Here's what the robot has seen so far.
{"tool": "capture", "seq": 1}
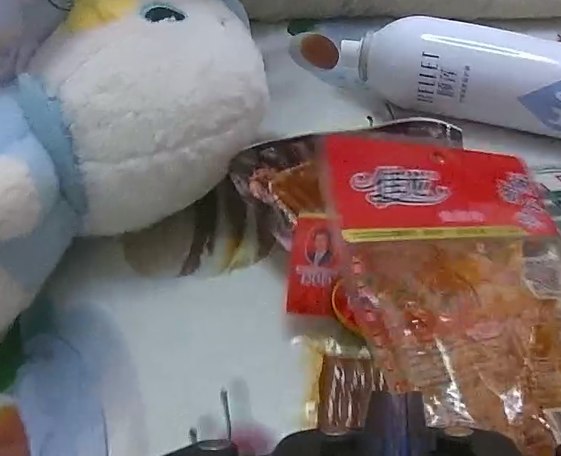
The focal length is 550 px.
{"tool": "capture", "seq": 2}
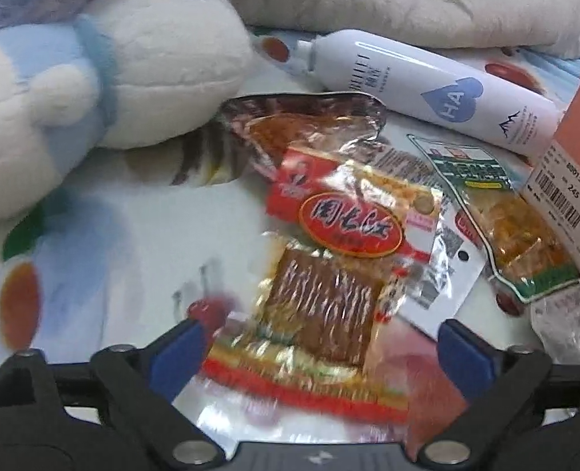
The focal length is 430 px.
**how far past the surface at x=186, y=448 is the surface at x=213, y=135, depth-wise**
0.225 meters

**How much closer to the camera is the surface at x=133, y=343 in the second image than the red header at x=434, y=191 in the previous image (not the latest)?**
0.032 meters

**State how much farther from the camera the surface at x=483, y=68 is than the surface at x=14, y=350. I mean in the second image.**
0.292 meters

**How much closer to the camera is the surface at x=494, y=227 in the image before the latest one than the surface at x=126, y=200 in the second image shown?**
0.033 meters

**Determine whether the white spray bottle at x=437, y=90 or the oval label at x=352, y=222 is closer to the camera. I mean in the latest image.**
the oval label

